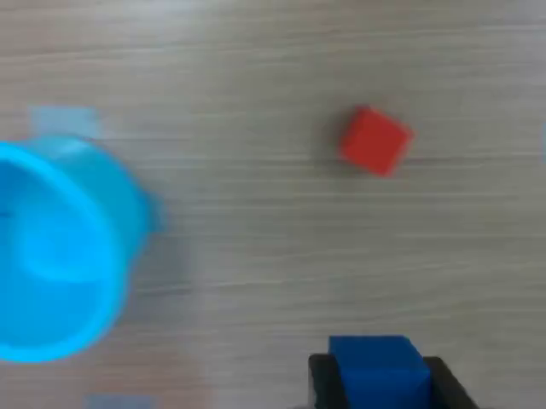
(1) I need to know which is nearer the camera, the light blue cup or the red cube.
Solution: the red cube
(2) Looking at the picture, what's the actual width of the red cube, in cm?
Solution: 2.8 centimetres, roughly.
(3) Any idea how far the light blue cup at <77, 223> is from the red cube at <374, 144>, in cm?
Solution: Best guess: 16.5 centimetres.
